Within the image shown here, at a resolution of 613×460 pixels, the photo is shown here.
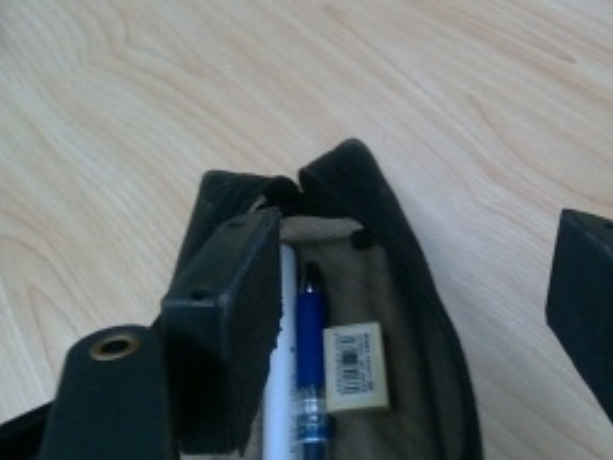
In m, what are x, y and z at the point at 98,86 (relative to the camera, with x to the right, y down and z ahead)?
(-0.123, -0.086, 0.330)

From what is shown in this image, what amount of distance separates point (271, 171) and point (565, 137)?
147 millimetres

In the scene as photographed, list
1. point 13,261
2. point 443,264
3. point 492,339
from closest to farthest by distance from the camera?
1. point 492,339
2. point 443,264
3. point 13,261

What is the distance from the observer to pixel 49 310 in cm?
25.3

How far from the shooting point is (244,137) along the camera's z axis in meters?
0.286

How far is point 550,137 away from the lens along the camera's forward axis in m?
0.249

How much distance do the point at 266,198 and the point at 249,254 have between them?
0.111 meters

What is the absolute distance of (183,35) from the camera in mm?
342

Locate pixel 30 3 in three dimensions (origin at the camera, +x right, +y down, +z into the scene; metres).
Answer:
(-0.192, -0.159, 0.390)

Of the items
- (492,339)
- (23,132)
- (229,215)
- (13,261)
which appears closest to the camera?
(229,215)

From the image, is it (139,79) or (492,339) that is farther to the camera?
(139,79)

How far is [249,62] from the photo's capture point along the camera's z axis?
0.317 m

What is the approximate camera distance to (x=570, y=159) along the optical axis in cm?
24.0

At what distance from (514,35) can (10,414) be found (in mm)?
310

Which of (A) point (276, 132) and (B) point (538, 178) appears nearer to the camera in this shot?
(B) point (538, 178)

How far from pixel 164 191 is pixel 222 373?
0.705 ft

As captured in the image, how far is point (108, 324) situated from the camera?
243 millimetres

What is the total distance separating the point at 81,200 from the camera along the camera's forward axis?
0.284 m

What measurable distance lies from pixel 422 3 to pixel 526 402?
241 millimetres

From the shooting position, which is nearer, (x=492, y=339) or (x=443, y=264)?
(x=492, y=339)

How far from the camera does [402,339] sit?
21.2 cm

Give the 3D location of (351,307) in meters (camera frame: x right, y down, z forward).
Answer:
(0.020, 0.033, 0.224)

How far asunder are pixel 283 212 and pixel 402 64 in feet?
0.421
